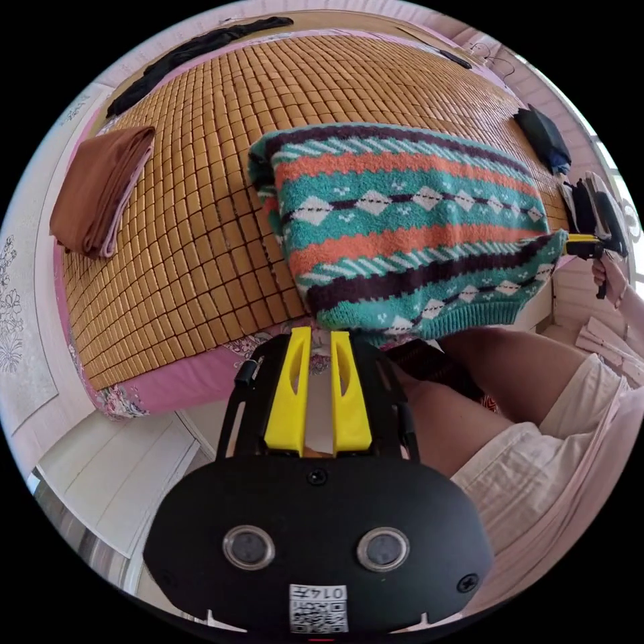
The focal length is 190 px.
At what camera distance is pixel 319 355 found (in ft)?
0.940

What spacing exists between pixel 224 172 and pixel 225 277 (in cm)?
17.0

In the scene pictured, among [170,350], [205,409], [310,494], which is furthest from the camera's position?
[205,409]

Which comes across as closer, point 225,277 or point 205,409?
point 225,277

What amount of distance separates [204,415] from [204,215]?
3.593 ft

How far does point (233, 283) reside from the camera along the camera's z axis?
9.64 inches

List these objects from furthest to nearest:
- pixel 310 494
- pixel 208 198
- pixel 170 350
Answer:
pixel 170 350 → pixel 208 198 → pixel 310 494

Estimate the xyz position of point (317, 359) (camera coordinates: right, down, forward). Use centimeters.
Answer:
(-0.9, 5.0, 29.2)

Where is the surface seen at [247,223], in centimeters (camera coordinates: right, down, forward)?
(-10.6, -14.6, 22.8)

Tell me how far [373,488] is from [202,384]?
0.337 m

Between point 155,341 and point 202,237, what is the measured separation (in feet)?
0.660

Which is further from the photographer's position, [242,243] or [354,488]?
[242,243]

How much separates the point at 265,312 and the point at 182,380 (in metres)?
0.211

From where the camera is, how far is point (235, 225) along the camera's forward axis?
8.93 inches

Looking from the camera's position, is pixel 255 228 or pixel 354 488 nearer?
pixel 354 488

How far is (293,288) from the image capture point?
25.4 centimetres

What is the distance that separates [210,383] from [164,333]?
4.65 inches

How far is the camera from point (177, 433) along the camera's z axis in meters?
0.790

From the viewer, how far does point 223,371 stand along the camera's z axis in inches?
10.97

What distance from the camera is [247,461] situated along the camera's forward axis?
0.048 m

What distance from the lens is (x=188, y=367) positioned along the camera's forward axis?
27.3 cm

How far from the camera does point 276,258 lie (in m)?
0.242

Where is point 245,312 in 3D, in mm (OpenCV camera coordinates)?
(-111, -22, 255)
